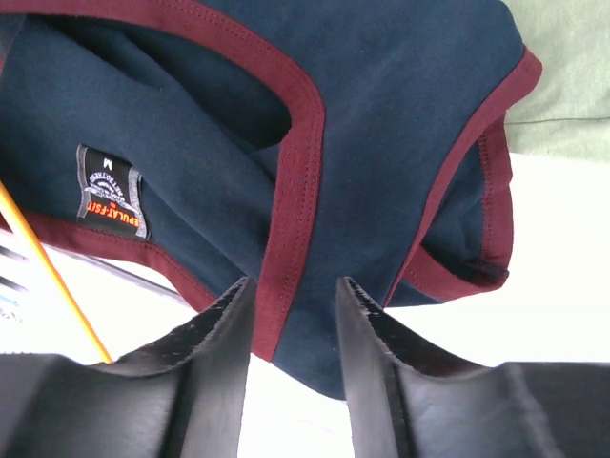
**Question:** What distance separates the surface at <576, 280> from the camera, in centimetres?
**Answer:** 20.6cm.

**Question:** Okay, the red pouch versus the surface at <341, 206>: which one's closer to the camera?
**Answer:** Not in view.

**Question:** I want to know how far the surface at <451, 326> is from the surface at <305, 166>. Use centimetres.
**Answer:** 15.2cm.

